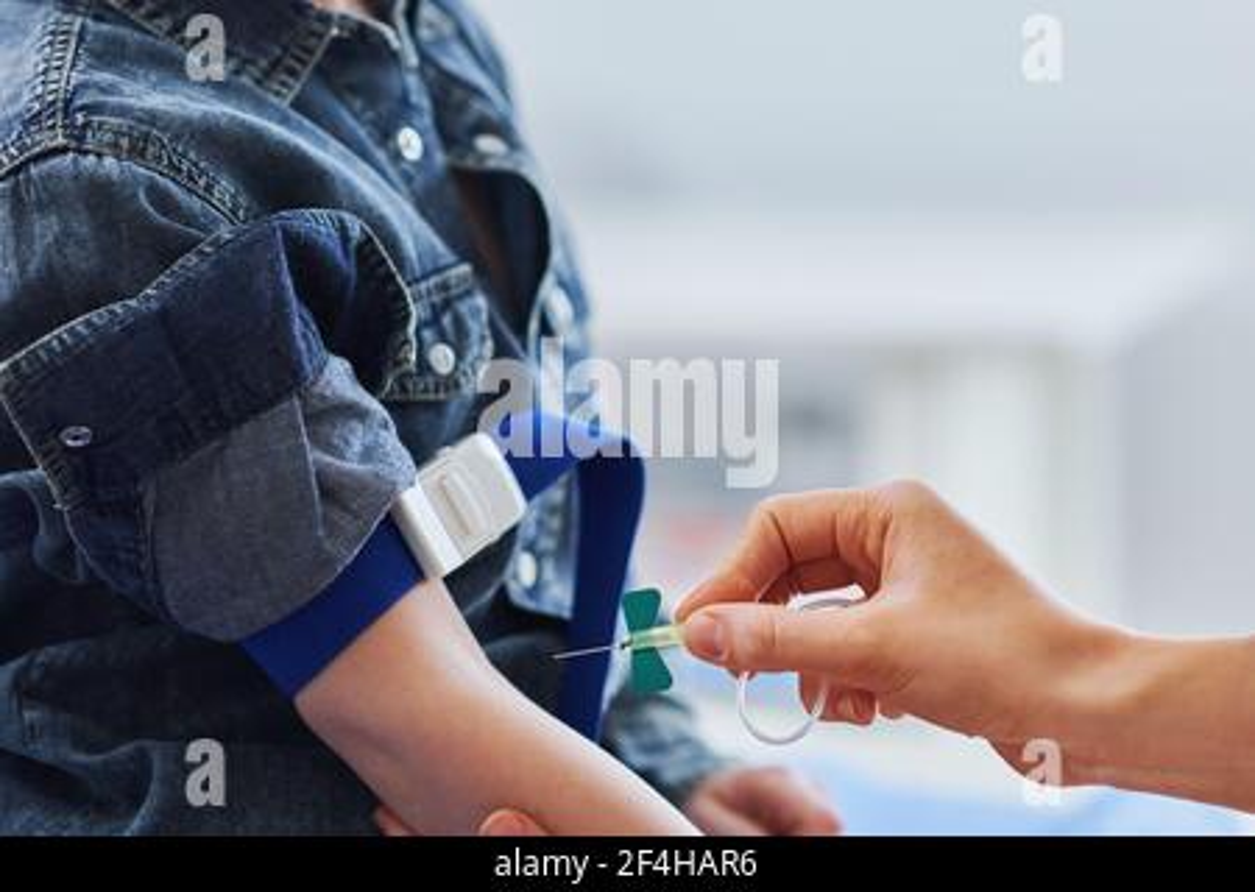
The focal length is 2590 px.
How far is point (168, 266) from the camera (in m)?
0.744
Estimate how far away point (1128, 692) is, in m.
0.752
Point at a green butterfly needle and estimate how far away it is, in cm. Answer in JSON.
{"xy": [642, 642], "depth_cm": 78.8}
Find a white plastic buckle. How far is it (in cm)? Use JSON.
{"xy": [458, 505], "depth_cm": 77.9}
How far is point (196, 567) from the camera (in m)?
0.732
